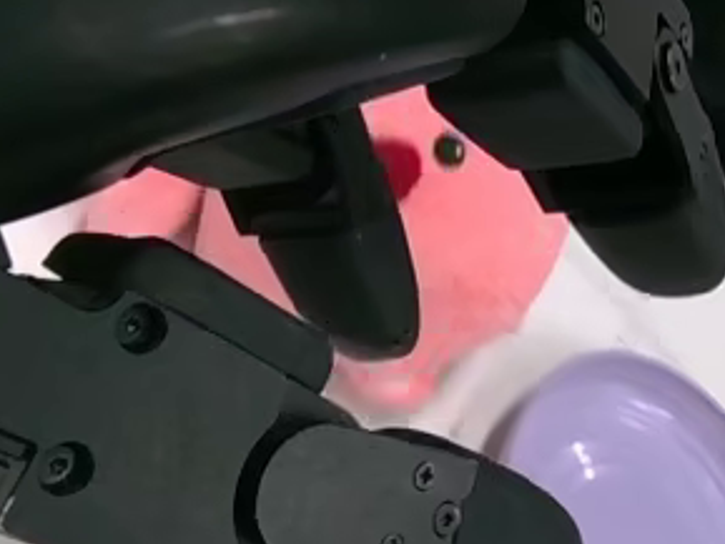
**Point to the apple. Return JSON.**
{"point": null}

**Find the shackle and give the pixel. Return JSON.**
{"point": null}

**Assess if point <232, 404> is at a larger distance from the camera than point <650, 520>. Return JSON.**
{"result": false}

**Say the depth of point <211, 412>. (Unit: inches) Return JSON.**
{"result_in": 3.8}

**Find a doll and give the pixel. Return JSON.**
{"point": [457, 229]}

